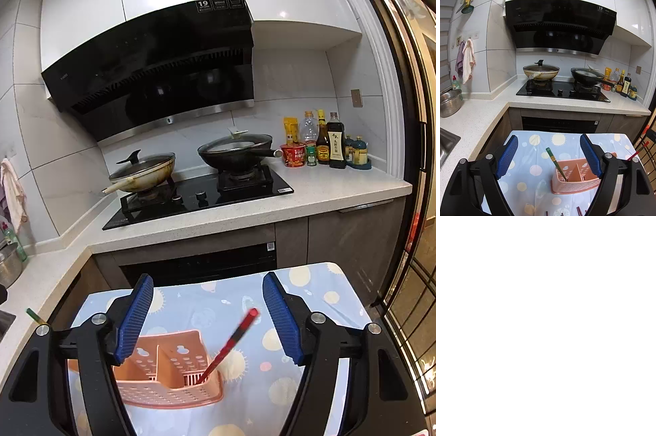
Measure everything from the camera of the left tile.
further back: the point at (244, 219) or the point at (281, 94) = The point at (281, 94)
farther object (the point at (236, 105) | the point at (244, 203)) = The point at (236, 105)
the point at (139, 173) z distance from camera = 0.76 m
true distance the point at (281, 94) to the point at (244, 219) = 0.80 m
